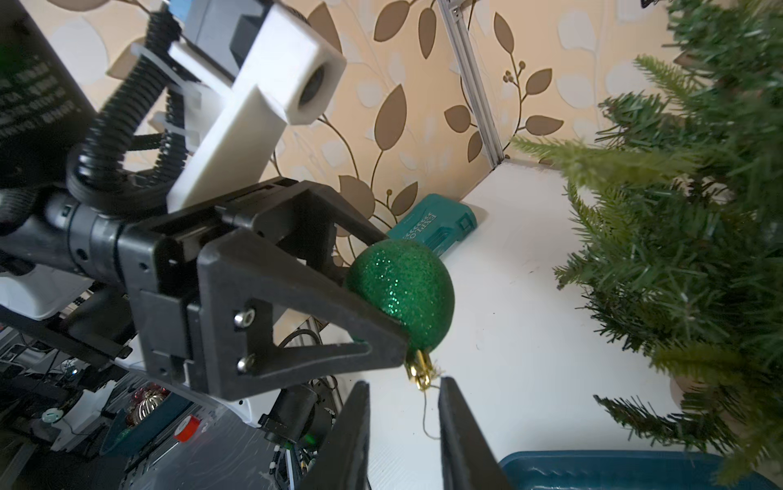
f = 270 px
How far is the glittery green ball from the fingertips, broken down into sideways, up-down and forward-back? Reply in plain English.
Travel 0.0 in to the left, 0.6 in up and 2.0 in forward.
